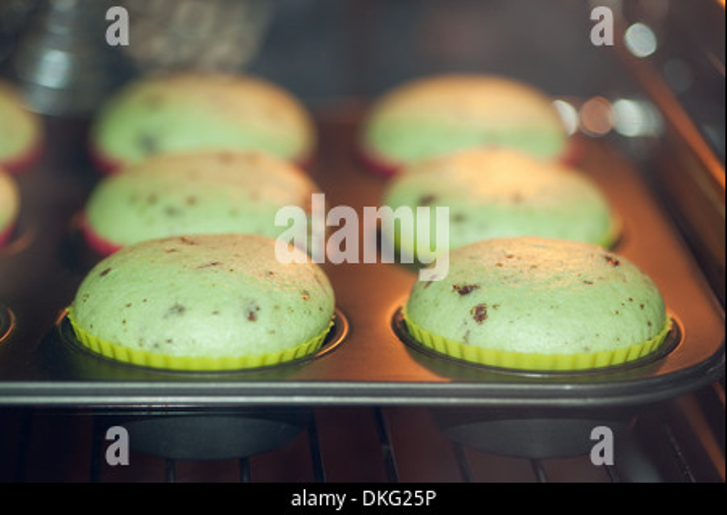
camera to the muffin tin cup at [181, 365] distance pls ~390 mm.
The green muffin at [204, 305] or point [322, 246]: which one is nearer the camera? The green muffin at [204, 305].
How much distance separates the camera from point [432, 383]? ~378 mm.
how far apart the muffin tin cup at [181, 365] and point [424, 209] ~121 mm.
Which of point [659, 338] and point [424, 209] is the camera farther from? Point [424, 209].
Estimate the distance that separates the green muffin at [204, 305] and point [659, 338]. ~122 mm.
